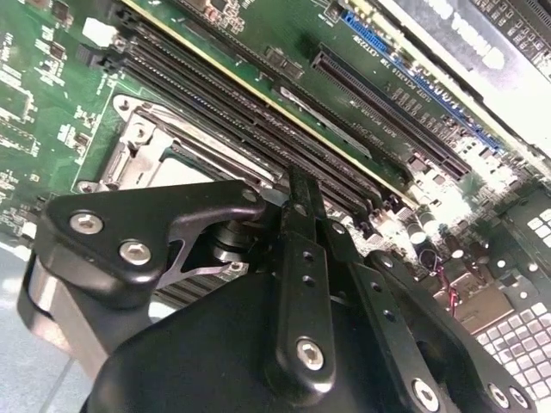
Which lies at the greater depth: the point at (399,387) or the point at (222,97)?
The point at (222,97).
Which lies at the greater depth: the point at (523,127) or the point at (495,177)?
The point at (495,177).
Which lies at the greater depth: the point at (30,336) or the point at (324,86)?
The point at (30,336).
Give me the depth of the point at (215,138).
0.165 m.
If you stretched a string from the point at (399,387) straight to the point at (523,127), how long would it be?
0.068 m.
